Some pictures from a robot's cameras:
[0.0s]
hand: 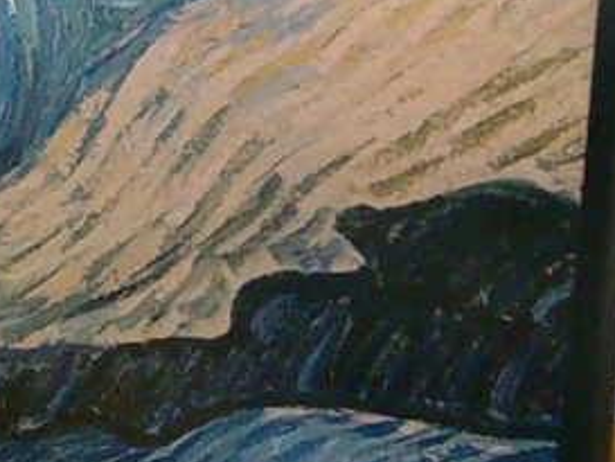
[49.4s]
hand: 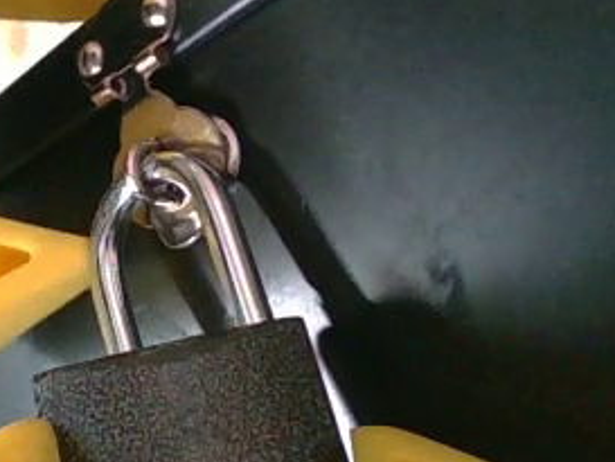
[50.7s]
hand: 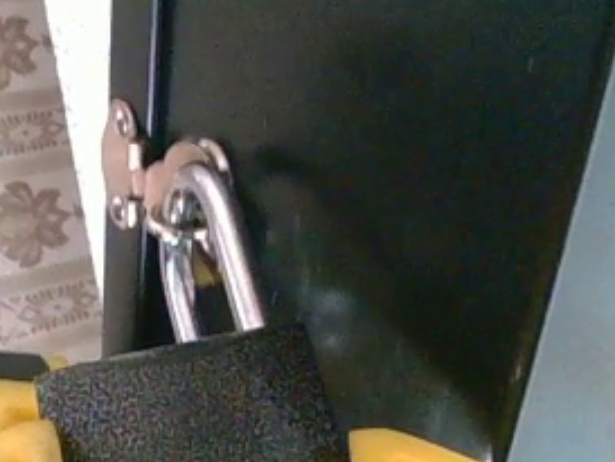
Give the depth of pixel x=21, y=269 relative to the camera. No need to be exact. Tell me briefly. 68 cm or so.
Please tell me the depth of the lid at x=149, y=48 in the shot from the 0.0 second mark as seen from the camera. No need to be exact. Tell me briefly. I'd say 8 cm.
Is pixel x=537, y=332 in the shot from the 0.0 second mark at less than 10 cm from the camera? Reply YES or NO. YES
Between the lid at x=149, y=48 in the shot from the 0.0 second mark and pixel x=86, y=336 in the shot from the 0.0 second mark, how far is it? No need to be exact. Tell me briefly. Just about 3 cm.
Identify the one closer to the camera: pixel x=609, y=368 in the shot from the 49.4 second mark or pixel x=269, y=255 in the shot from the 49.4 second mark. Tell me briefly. Pixel x=609, y=368 in the shot from the 49.4 second mark is the nearer one.
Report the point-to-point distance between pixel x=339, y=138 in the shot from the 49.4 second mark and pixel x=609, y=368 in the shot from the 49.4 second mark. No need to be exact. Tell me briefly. Roughly 4 cm in a straight line.
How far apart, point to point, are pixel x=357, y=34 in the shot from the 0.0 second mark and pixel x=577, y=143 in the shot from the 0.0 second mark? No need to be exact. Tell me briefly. I get 2 cm.
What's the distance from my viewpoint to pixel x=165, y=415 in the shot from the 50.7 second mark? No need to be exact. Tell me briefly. Around 9 cm.
